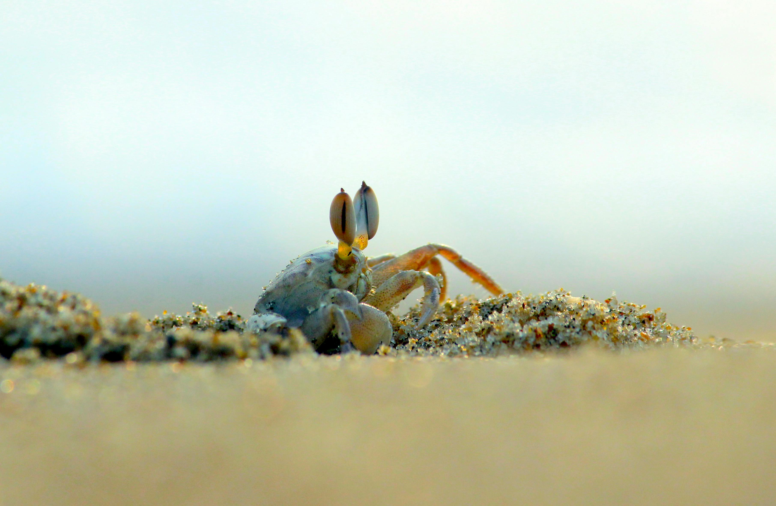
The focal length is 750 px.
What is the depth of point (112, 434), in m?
0.10
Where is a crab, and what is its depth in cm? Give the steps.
Pixel: (355, 282)
Edge pixels: (246, 322), (469, 261)
Apparent size = √((469 − 246)² + (322 − 261)²) = 231 px
True size ≈ 5.6 cm
Depth = focal length × true size ÷ apparent size = 750 × 5.6 ÷ 231 = 18.2 cm
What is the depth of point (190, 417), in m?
0.10
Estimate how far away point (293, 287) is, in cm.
17.7
